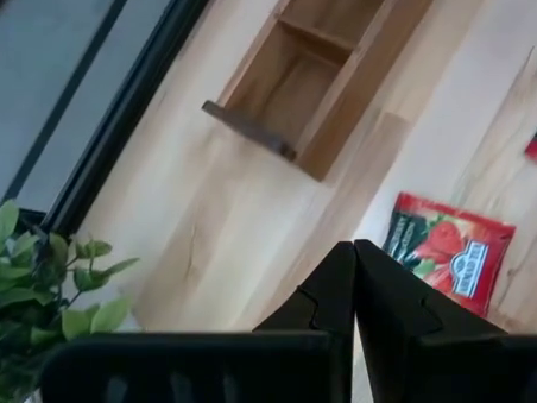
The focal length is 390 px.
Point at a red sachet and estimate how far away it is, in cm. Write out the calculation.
Pixel: (450, 245)
Edge pixels: (388, 232), (498, 271)
Size in the image = √((498 - 388)² + (271 - 232)²) = 117 px
Physical size ≈ 7.0 cm
Distance = focal length · physical size / size in the image = 390 · 7.0 / 117 = 23.3 cm
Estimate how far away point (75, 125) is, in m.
1.645
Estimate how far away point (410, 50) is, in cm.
27.8
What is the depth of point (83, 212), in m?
0.346
